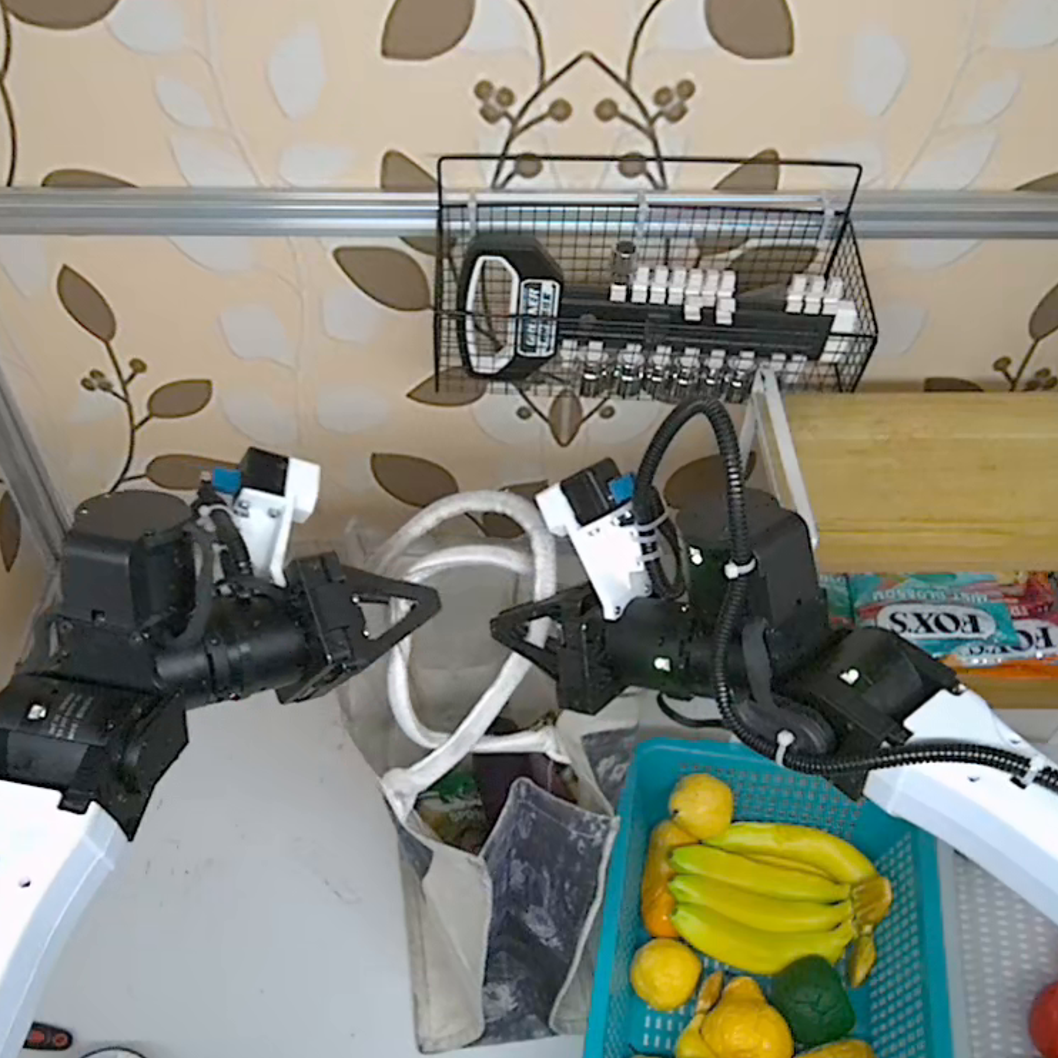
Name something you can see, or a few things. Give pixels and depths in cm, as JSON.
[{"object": "small yellow lemon", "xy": [665, 974], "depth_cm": 85.6}, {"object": "green bell pepper", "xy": [812, 991], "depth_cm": 83.3}, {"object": "black socket tool set", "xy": [665, 332], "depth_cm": 84.9}]
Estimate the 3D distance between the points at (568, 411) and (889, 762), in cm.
69.0
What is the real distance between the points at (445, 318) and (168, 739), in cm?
45.1
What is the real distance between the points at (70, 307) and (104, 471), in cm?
21.4
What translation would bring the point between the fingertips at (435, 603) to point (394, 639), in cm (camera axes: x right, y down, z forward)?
-2.3, 2.3, -3.3
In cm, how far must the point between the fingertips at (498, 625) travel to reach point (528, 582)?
5.2
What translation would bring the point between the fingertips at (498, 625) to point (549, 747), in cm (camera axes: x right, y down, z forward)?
3.7, 8.7, 1.9
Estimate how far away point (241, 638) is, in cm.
57.5
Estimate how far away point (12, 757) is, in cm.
48.8
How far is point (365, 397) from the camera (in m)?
1.108
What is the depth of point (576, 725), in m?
0.814
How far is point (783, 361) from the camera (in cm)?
87.5
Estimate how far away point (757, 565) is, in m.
0.542
